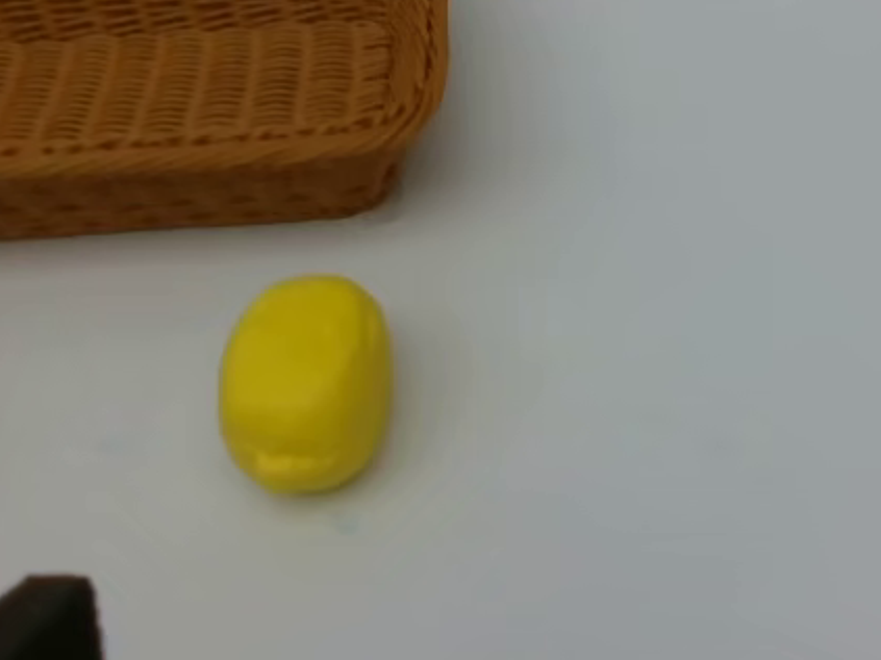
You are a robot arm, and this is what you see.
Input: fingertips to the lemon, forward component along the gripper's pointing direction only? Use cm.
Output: Approximately 27.9 centimeters.
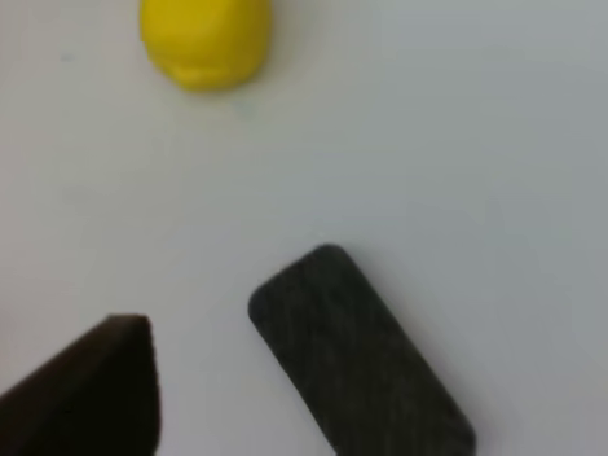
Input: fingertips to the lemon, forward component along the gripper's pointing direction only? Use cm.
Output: Approximately 24.9 centimeters.
